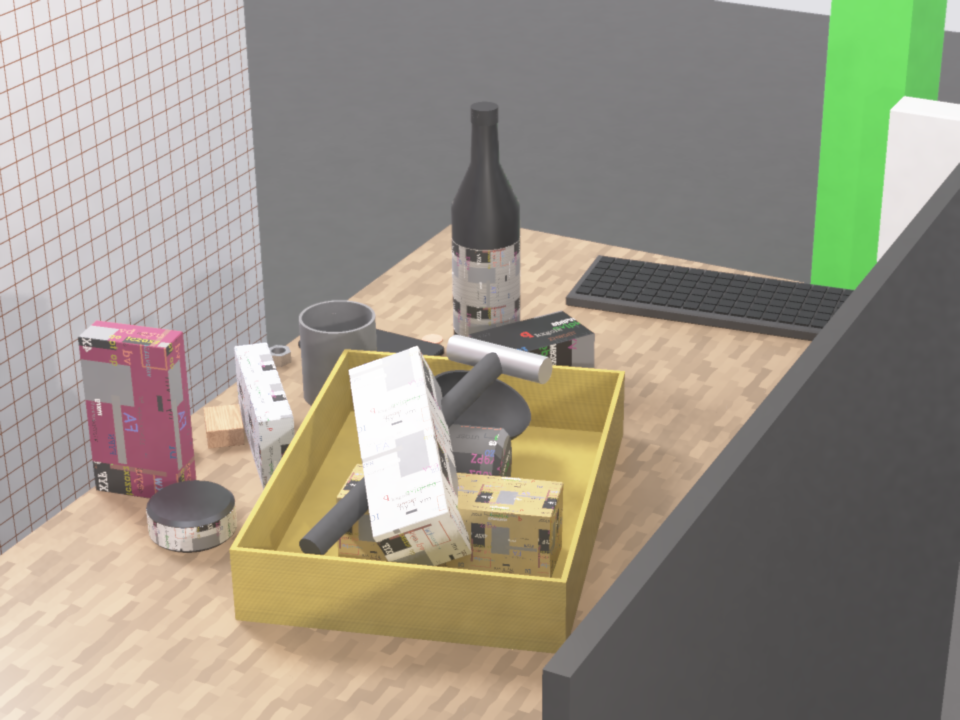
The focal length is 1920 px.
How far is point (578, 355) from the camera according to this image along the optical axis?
2069 millimetres

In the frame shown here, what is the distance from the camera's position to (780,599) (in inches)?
65.93

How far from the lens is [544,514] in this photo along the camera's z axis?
1.731 meters

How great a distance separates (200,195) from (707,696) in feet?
4.259

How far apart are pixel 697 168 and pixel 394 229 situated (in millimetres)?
884

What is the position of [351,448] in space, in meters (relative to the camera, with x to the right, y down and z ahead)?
(-0.134, 0.092, 1.994)

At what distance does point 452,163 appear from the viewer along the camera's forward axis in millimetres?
5158

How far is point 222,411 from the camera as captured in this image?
6.668 ft

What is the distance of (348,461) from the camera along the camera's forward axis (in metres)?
1.970

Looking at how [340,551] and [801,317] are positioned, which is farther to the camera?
[801,317]

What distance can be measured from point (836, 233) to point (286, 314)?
1.245 m

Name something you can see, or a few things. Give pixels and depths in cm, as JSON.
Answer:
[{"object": "keyboard", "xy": [707, 297], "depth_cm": 228.0}, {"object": "block", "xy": [224, 426], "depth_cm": 200.3}]

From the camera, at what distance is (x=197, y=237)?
260.9 centimetres

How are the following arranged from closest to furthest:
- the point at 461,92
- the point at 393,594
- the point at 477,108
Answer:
1. the point at 393,594
2. the point at 477,108
3. the point at 461,92

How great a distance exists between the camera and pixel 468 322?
6.980ft

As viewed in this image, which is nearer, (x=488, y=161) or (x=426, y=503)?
(x=426, y=503)

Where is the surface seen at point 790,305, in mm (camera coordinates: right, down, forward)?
(366, -64, 2257)

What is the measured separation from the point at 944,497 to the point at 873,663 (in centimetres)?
26.6
